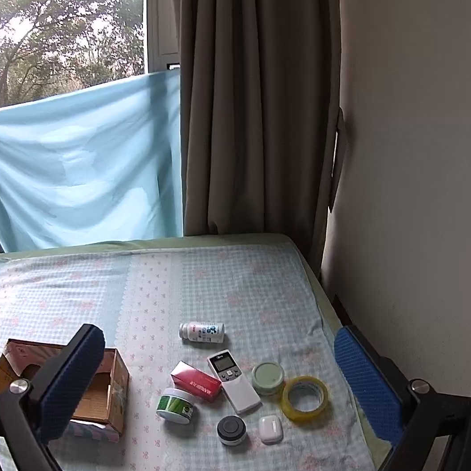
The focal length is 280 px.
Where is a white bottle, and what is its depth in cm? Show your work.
Location: (194, 332)
Opposite edges: (179, 331), (223, 333)
Size in the image = √((223 - 179)² + (333 - 331)²) = 44 px
Physical size ≈ 11.0 cm
Distance from the camera = focal length · physical size / size in the image = 280 · 11.0 / 44 = 70.0 cm
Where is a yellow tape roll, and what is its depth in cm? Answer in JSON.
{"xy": [305, 382], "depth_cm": 52.5}
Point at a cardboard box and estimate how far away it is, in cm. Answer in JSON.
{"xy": [97, 406], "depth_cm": 49.0}
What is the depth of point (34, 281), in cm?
84.1
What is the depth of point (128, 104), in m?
0.99
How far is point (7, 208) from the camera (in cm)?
113.1
